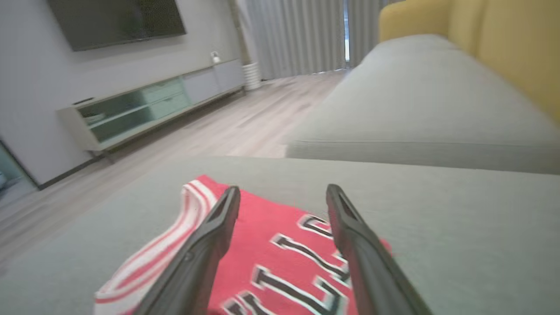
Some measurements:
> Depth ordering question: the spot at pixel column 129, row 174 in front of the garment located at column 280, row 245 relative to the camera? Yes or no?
No
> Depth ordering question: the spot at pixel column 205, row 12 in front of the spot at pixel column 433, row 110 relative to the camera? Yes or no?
No
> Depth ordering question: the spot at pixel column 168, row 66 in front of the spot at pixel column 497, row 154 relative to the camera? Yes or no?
No
